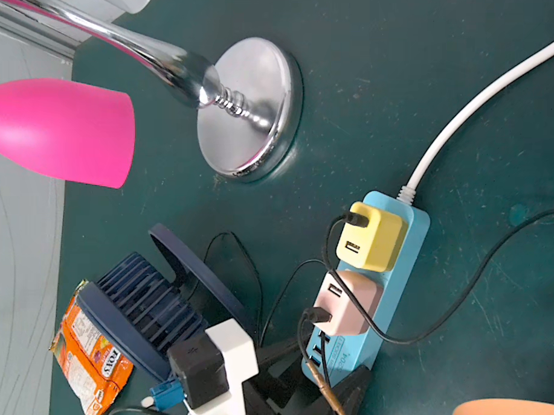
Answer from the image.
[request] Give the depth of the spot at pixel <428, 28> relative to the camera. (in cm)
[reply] 35.9
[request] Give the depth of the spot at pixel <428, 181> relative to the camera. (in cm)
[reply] 32.7
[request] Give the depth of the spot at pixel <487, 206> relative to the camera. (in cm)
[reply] 29.1
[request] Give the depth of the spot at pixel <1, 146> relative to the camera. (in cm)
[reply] 35.8
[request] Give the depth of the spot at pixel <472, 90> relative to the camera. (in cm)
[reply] 31.9
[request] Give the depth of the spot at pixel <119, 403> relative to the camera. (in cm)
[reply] 55.0
